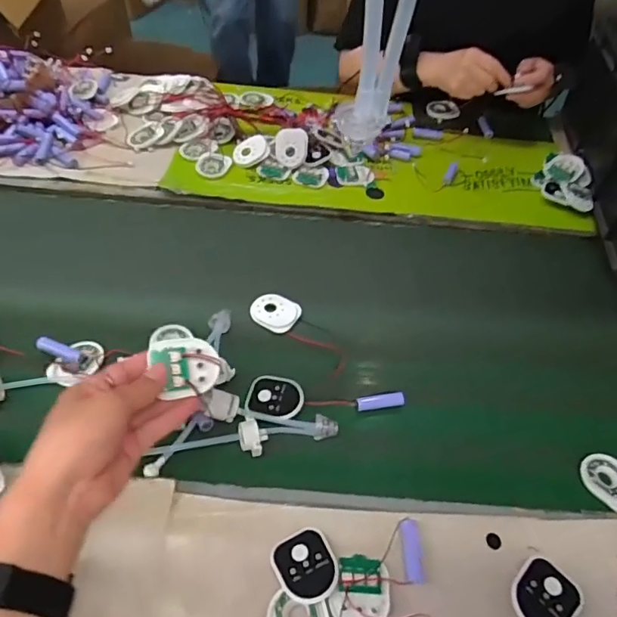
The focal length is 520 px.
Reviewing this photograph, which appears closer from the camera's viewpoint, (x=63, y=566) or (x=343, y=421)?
(x=63, y=566)

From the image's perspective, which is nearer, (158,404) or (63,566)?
(63,566)

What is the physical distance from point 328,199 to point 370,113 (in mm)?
596

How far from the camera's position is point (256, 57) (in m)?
2.113

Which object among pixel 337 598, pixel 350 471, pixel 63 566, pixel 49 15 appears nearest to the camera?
pixel 63 566

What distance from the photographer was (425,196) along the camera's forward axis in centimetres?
79.7

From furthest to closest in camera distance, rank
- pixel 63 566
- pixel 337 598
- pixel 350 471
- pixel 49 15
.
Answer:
1. pixel 49 15
2. pixel 350 471
3. pixel 337 598
4. pixel 63 566

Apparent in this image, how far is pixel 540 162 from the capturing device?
33.74 inches

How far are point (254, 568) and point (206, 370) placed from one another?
0.575 ft

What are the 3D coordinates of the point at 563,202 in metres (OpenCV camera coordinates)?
(0.391, -0.163, 0.790)

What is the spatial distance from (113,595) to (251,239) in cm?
48.6

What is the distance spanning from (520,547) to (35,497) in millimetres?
397

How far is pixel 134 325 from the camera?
2.141 feet

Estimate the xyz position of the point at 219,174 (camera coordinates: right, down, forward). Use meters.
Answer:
(-0.135, -0.204, 0.782)

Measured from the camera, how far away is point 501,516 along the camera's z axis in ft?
1.551

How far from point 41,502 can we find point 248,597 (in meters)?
0.204

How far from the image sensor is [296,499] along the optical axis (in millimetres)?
477

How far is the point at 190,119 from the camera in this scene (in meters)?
0.847

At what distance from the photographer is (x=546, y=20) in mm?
1023

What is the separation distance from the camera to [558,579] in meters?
0.431

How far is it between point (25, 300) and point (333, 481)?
42.4 cm

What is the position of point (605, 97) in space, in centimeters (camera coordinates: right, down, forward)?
(48.4, -34.3, 84.1)

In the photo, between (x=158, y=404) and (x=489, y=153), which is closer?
(x=158, y=404)
